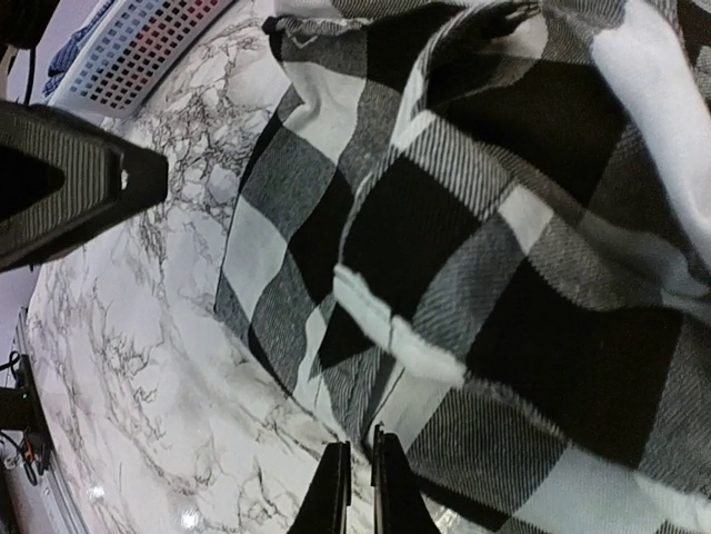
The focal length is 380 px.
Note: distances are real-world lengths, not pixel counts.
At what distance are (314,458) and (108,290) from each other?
263 millimetres

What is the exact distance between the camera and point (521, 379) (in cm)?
6.1

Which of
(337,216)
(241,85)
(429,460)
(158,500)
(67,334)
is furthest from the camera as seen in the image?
(67,334)

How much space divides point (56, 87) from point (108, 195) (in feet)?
1.18

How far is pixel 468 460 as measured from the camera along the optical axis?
0.320ft

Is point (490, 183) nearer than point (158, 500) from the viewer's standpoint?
Yes

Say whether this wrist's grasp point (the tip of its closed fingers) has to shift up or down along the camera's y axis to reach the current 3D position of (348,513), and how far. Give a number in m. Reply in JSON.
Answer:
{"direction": "down", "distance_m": 0.062}

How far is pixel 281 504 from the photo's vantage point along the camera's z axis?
6.62 inches

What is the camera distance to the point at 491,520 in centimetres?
9.6

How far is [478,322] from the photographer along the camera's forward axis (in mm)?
65

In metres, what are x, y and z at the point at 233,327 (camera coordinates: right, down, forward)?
(-0.055, 0.031, 0.179)

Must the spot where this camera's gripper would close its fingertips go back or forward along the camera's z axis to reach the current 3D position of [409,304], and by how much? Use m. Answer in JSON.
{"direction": "back", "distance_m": 0.024}

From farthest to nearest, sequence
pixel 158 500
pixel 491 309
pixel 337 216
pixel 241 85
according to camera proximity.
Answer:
pixel 241 85, pixel 158 500, pixel 337 216, pixel 491 309

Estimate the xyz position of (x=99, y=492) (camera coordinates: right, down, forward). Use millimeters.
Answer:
(-230, 212, 261)

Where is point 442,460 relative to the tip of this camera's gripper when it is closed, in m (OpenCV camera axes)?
(0.027, 0.006, 0.008)

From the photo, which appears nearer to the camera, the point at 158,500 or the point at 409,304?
the point at 409,304

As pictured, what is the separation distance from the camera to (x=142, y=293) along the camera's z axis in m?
0.28

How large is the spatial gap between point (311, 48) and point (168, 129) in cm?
24.9

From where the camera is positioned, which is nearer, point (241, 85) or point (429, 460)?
point (429, 460)

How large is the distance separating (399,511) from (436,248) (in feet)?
0.16

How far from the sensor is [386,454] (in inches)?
3.15

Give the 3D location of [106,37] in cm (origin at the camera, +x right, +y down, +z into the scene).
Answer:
(-23.1, -21.8, 27.4)

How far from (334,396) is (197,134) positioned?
25.9 cm

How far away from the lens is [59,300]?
0.39 metres

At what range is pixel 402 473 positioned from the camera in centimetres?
7.2

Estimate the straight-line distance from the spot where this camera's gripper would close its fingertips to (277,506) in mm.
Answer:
111

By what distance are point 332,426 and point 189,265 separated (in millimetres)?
174
